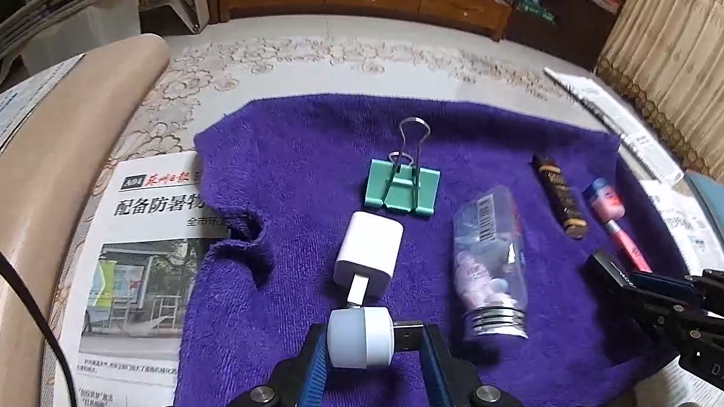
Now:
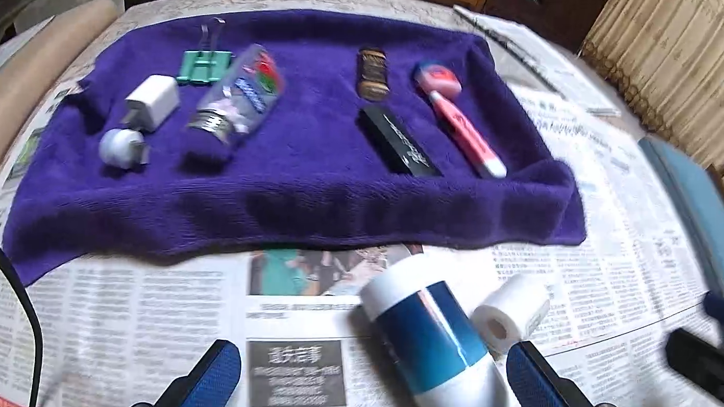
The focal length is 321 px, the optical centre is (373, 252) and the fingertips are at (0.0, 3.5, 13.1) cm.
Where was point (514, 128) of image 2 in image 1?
[665, 251]
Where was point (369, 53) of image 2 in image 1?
[549, 170]
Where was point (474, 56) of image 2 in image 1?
[622, 167]
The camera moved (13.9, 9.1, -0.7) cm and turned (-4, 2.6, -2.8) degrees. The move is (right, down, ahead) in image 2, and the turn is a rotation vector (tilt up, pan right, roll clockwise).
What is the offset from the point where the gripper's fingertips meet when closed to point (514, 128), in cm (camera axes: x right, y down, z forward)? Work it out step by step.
In image 1: (665, 251)
Lens distortion: too large to triangulate
Estimated depth ≈ 20.8 cm
Right of the camera ≈ 10.3 cm
Down from the camera ≈ -9.2 cm
Offset = (right, down, depth) - fingertips = (10.3, -9.2, 20.8) - (0.0, 3.5, 13.1) = (10.3, -12.7, 7.7) cm
Would the fingertips close on that exact spot? no
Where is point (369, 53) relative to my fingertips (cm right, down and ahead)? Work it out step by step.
In image 1: (549, 170)
Lens distortion: too large to triangulate
Estimated depth ≈ 23.4 cm
Right of the camera ≈ -0.4 cm
Down from the camera ≈ -16.8 cm
Offset = (right, down, depth) - fingertips = (-0.4, -16.8, 23.4) - (0.0, 3.5, 13.1) = (-0.4, -20.3, 10.3) cm
Would the fingertips close on that exact spot? no
